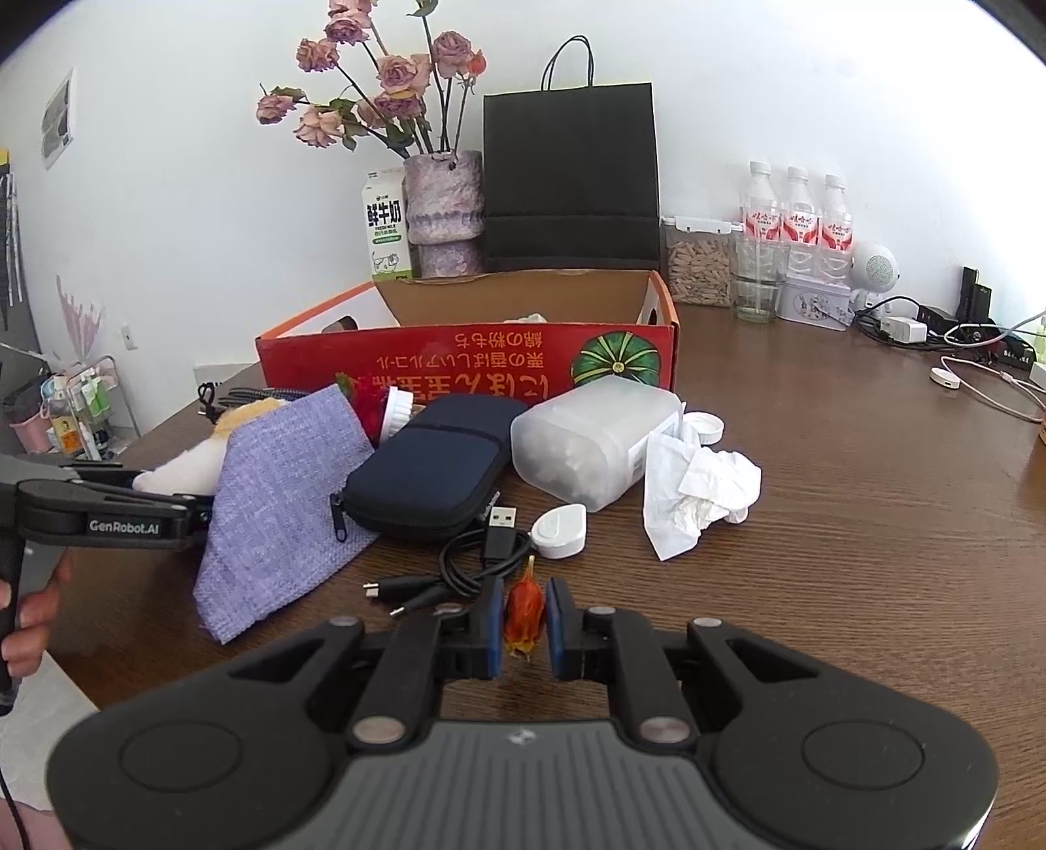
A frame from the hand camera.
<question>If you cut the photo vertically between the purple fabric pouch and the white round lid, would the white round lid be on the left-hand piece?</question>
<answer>No</answer>
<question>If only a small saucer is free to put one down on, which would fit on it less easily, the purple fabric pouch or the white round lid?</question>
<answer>The purple fabric pouch</answer>
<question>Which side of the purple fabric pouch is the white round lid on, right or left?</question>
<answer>Right</answer>
